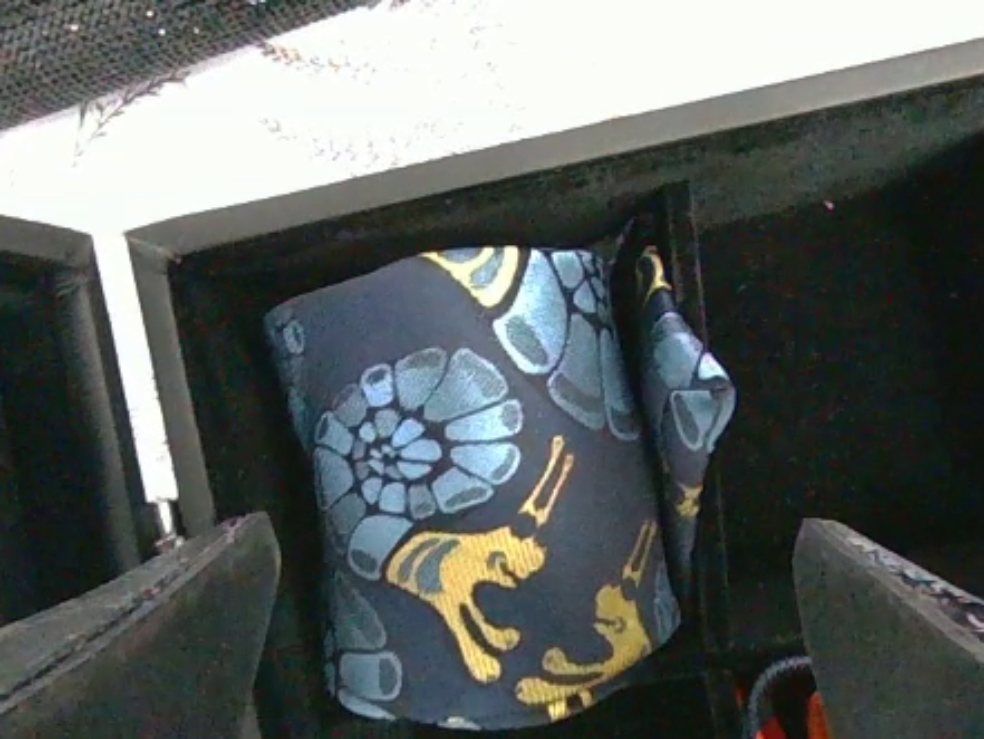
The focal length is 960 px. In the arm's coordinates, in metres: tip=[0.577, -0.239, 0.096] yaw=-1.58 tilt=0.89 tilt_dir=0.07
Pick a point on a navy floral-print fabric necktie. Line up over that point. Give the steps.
Navy floral-print fabric necktie: pixel (505, 478)
Where the gripper would land: (526, 541)
Gap right in the image ≈ -0.002 m
Gap up in the image ≈ 0.010 m
Image right, in the arm's axes = (cos(yaw), sin(yaw)) = (cos(-1.58), sin(-1.58)) = (-0.009, -1.000)
Image up, in the arm's axes = (-sin(yaw), cos(yaw)) = (1.000, -0.009)
Move = gap right · image right + gap up · image up = -0.002 · (-0.009, -1.000) + 0.010 · (1.000, -0.009) = (0.010, 0.002) m
Target = tip + move = (0.577, -0.239) + (0.010, 0.002) = (0.587, -0.237) m
Distance to move = √(0.010² + 0.002²) = 0.010 m
Lined up before moving (within 0.02 m)? 0.010 < 0.02, so yes
